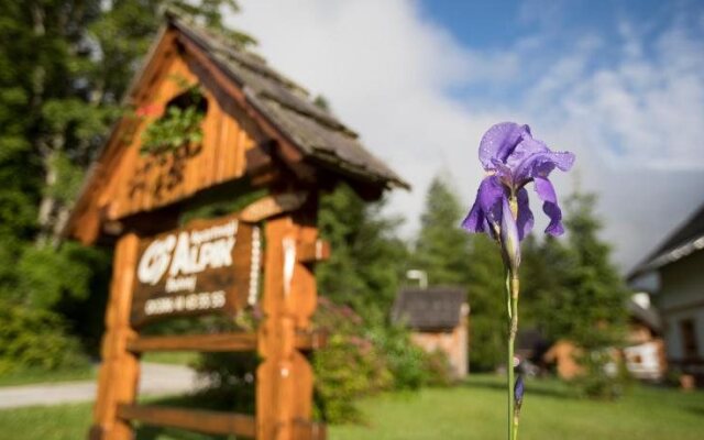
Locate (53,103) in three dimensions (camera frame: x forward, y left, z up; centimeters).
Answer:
(1809, 1051, 409)

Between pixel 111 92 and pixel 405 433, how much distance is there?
20284 mm

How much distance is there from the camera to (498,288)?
1634 inches

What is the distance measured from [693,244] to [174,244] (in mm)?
20773

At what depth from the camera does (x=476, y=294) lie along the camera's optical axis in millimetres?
40094

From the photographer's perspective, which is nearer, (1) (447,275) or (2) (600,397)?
(2) (600,397)

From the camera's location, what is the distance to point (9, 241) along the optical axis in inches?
698

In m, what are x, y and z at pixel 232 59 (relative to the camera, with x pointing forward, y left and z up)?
(5.78, 1.34, 1.80)

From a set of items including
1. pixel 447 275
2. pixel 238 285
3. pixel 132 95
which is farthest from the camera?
pixel 447 275

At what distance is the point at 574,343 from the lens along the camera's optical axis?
52.7 ft

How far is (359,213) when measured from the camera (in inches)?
1239

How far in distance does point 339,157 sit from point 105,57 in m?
19.3

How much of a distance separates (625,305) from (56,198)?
20.2 meters

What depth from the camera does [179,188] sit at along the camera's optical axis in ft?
19.0

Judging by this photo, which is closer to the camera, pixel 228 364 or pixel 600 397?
pixel 228 364

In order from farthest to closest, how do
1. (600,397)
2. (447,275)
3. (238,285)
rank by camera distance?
(447,275) > (600,397) > (238,285)

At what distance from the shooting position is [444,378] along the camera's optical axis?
17.4 meters

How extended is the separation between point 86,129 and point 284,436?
17.5m

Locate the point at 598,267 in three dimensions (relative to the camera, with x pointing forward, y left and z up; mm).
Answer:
(16578, -7965, -1543)

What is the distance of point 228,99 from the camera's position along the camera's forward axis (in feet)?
17.8

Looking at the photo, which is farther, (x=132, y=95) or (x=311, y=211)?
(x=132, y=95)

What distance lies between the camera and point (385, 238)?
32.5 m

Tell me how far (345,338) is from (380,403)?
3.27 m
